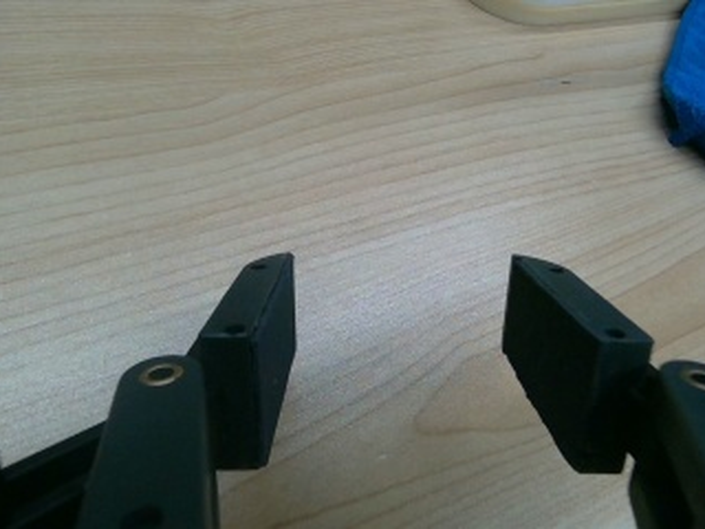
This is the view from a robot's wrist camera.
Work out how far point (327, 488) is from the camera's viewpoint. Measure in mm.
About 112 millimeters.
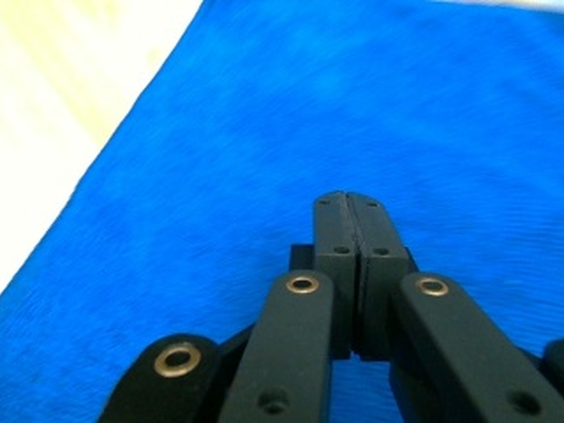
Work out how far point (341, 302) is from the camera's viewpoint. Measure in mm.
About 80 millimeters.
